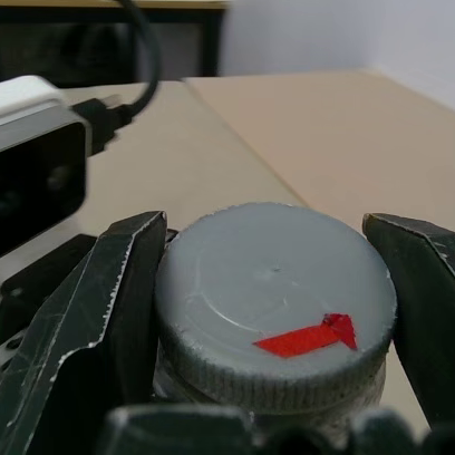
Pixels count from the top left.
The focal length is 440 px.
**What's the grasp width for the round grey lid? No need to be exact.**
The round grey lid is approximately 0.04 meters in width.

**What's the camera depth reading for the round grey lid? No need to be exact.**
The round grey lid sits 0.08 meters from the camera.

